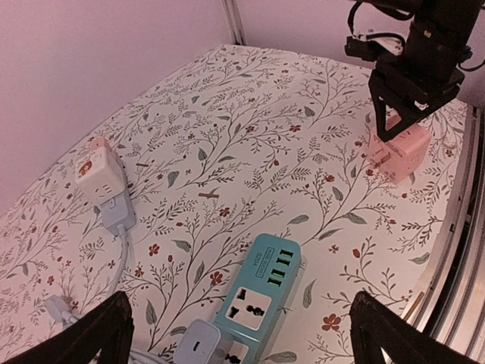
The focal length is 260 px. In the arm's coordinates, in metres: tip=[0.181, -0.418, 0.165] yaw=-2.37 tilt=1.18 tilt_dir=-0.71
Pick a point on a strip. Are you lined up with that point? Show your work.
Strip: at (267, 282)
Where the gripper would land if it went straight down: (274, 344)
Offset right in the image ≈ -0.003 m
Offset up in the image ≈ 0.057 m
Image right, in the arm's axes = (cos(yaw), sin(yaw)) = (cos(-2.37), sin(-2.37)) = (-0.717, -0.697)
Image up, in the arm's axes = (-sin(yaw), cos(yaw)) = (0.697, -0.717)
Move = offset right × image right + offset up × image up = -0.003 × (-0.717, -0.697) + 0.057 × (0.697, -0.717) = (0.042, -0.039) m
Target = tip + move = (0.181, -0.418) + (0.042, -0.039) = (0.223, -0.457) m
Length of the move = √(0.042² + (-0.039)²) = 0.057 m
Lined up (within 0.02 m)? 0.057 ≥ 0.02, so no
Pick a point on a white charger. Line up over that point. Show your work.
White charger: at (199, 344)
Where the gripper would land if it went straight down: (274, 344)
Offset right in the image ≈ -0.050 m
Offset up in the image ≈ -0.006 m
Image right, in the arm's axes = (cos(yaw), sin(yaw)) = (cos(-2.37), sin(-2.37)) = (-0.717, -0.697)
Image up, in the arm's axes = (-sin(yaw), cos(yaw)) = (0.697, -0.717)
Move = offset right × image right + offset up × image up = -0.050 × (-0.717, -0.697) + (-0.006) × (0.697, -0.717) = (0.032, 0.039) m
Target = tip + move = (0.181, -0.418) + (0.032, 0.039) = (0.213, -0.379) m
Length of the move = √(0.032² + 0.039²) = 0.050 m
Lined up before moving (within 0.02 m)? 0.050 ≥ 0.02, so no
